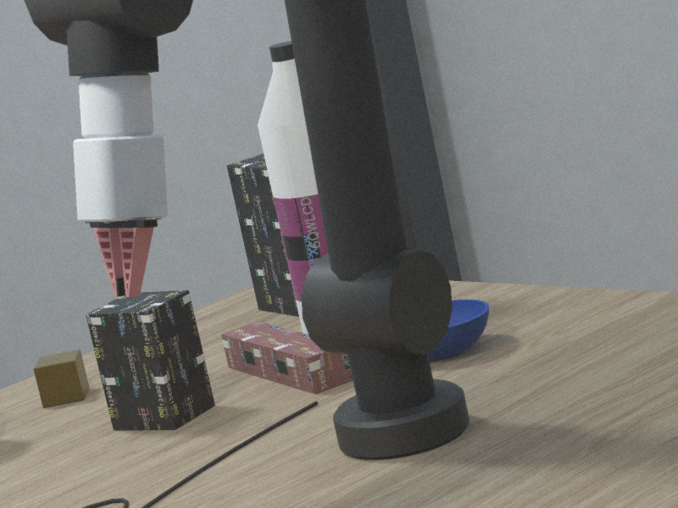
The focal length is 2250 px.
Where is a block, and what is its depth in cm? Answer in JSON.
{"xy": [61, 378], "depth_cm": 234.0}
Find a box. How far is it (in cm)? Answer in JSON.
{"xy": [285, 357], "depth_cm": 222.5}
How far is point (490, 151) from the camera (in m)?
5.280
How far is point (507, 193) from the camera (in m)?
5.293
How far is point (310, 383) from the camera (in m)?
2.192
